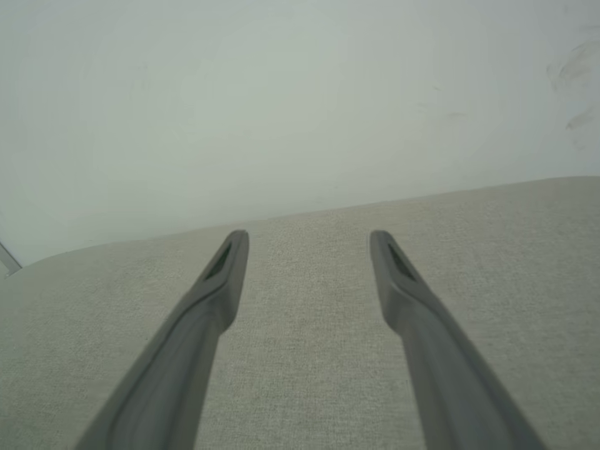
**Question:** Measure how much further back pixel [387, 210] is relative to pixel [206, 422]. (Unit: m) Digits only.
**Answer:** 0.200

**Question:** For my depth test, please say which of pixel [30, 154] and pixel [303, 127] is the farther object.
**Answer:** pixel [30, 154]

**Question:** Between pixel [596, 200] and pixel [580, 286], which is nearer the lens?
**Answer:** pixel [580, 286]

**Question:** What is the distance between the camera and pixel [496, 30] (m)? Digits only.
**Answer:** 0.455

